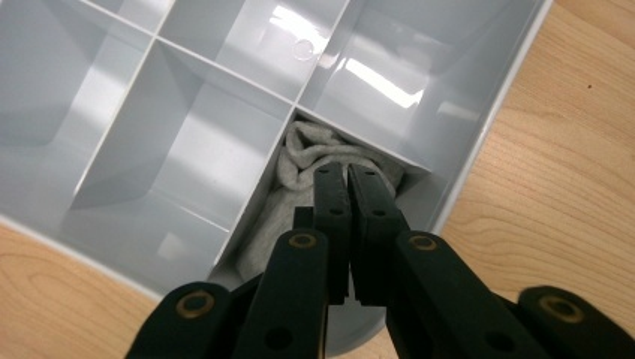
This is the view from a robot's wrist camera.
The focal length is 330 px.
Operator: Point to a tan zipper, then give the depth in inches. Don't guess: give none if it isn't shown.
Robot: none
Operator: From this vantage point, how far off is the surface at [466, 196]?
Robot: Somewhere near 7.1 inches.
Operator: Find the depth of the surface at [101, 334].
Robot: The camera is 7.2 inches from the surface at [101, 334].
